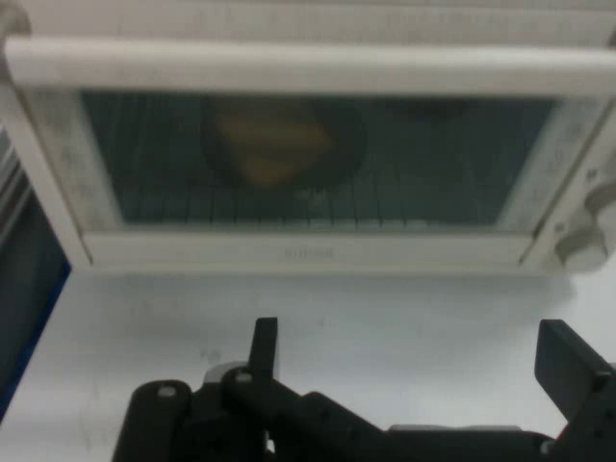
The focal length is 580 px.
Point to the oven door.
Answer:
[308,164]

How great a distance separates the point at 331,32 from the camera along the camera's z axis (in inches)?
13.55

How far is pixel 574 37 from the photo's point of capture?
35.2 centimetres
